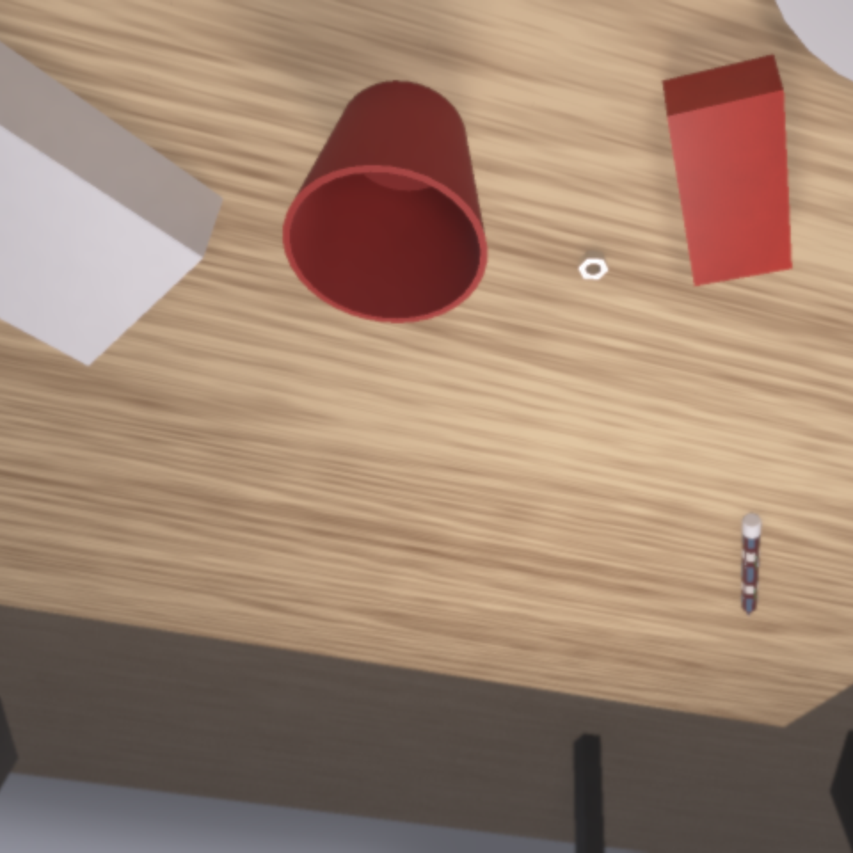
> For the cup, what's the left/right correction for the gripper, in meters?
0.044 m left, approximately.
> Could you estimate how far the box @ (45, 210) is from the fingertips of the gripper, in meters?
It measures 0.372 m.
> I'm aiming for the nut: left or right from here?
Right, as far as I can tell.
> What is the full left/right, up/down, forward/back move of the jaws toward point (311, 43), in meters?
Estimate: 0.072 m left, 0.043 m up and 0.334 m forward.
